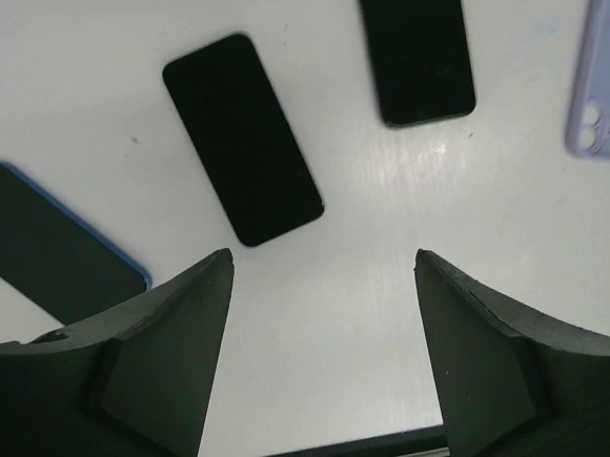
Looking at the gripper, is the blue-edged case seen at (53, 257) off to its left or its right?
Left
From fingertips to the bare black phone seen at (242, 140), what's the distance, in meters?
About 0.171m
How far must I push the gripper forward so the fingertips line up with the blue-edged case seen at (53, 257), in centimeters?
About 8.2cm
